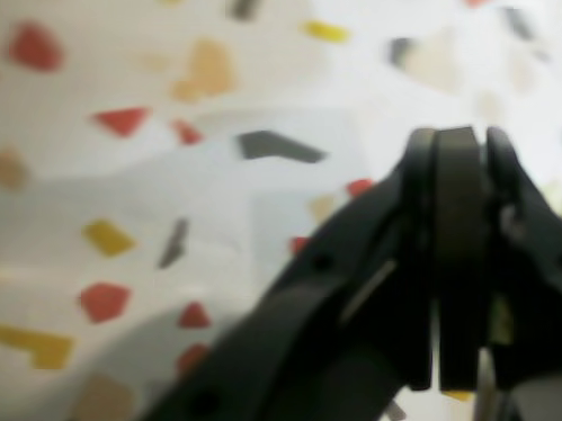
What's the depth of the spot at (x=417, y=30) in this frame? 13.6 cm, roughly.
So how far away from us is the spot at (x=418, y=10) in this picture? It's roughly 13.5 cm from the lens.
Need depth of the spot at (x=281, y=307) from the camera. 8.1 cm or so.
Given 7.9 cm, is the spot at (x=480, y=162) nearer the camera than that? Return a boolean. False
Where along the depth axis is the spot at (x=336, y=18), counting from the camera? The spot at (x=336, y=18) sits about 13.6 cm away.
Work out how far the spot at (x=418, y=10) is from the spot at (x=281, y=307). Somewhere around 8.4 cm.
